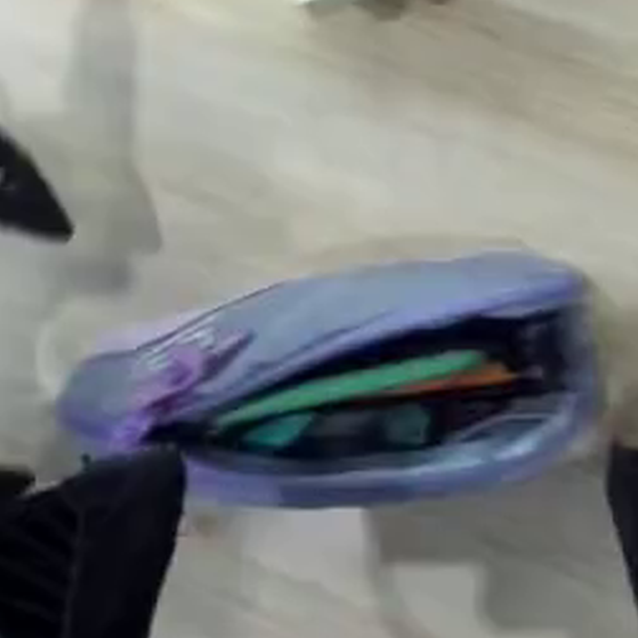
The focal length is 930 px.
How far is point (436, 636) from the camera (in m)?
0.41
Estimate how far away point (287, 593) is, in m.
0.42
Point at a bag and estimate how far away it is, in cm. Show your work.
Location: (383, 383)
Edges: (66, 427), (592, 354)
Size in pixels = sqrt((592 - 66)^2 + (427 - 354)^2) = 531 px
True size: about 20.6 cm
Distance = focal length * true size / size in pixels = 930 * 20.6 / 531 = 36.1 cm
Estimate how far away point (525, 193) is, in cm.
40.9
